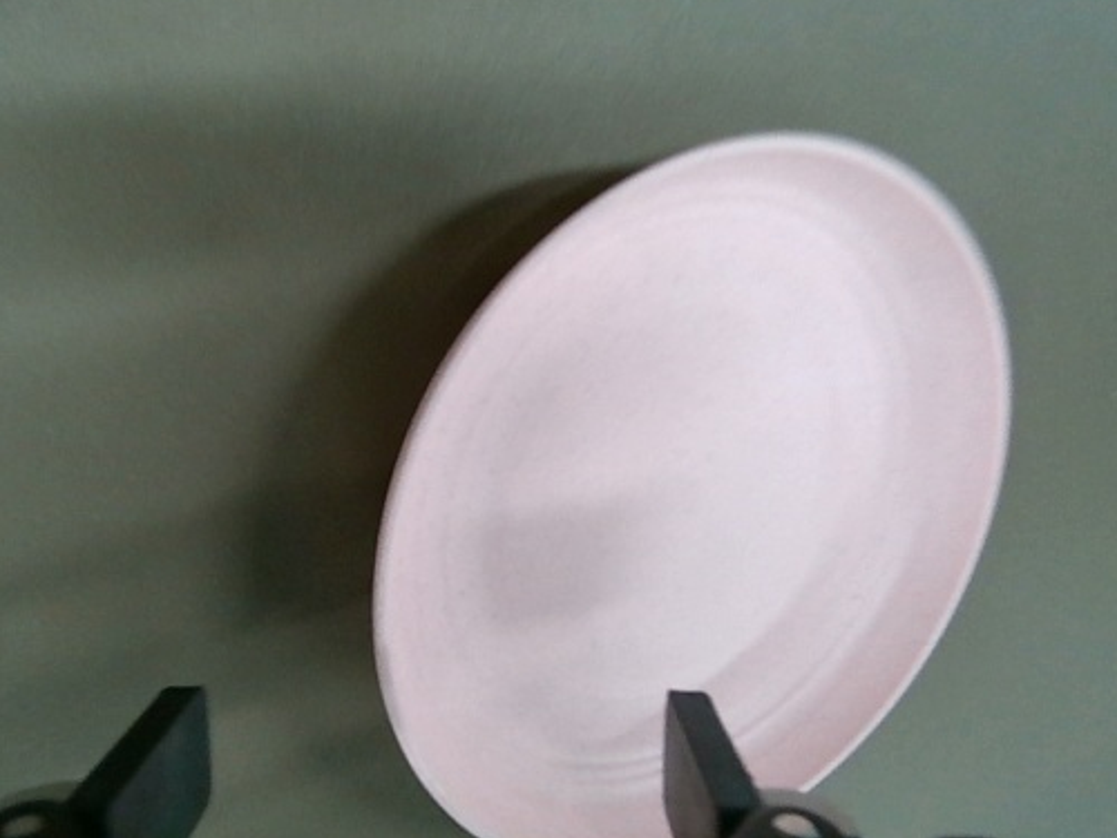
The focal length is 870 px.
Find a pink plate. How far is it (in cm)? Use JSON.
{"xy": [702, 459], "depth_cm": 24.6}
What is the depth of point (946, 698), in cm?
33.3
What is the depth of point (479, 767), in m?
0.229
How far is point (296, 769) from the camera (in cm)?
22.4
